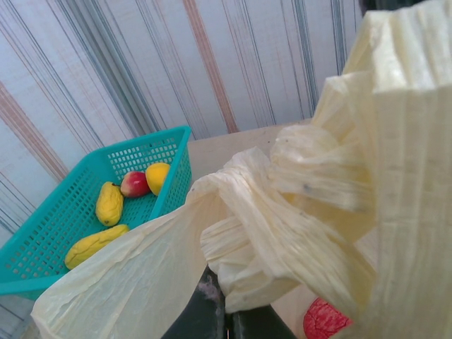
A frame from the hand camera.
Width-wise, the yellow mango at pixel (109, 203) comes in at 0.05 m.
The camera is separated from the yellow mango at pixel (109, 203) by 0.54 m.
The Euclidean distance from the red apple at pixel (135, 184) to the yellow-orange round at pixel (157, 176) measures 0.07 m.
